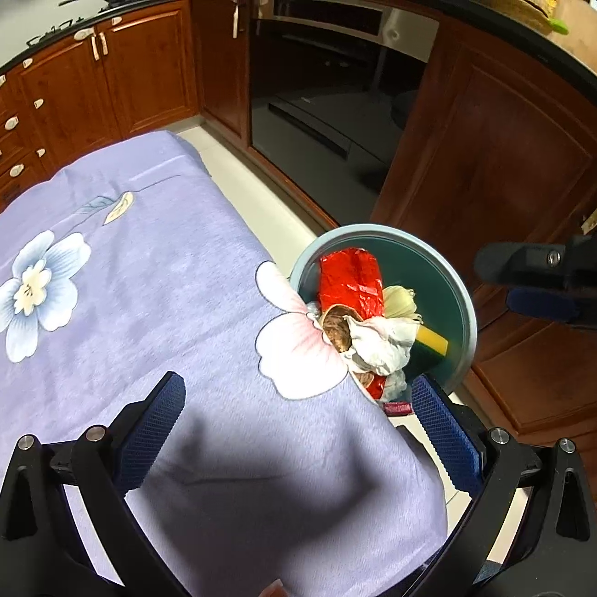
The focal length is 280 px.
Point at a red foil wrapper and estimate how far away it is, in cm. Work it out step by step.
Location: (351, 283)
Opposite edges: (320, 283), (382, 283)
Size in the image = 382 - 320 = 62 px
Physical size: about 7.9 cm
Depth = focal length * physical size / size in the image = 280 * 7.9 / 62 = 35.7 cm
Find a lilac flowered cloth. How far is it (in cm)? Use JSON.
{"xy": [121, 272], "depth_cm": 21.9}
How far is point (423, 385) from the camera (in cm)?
9.9
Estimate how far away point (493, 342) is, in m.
0.484
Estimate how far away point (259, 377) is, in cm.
18.9
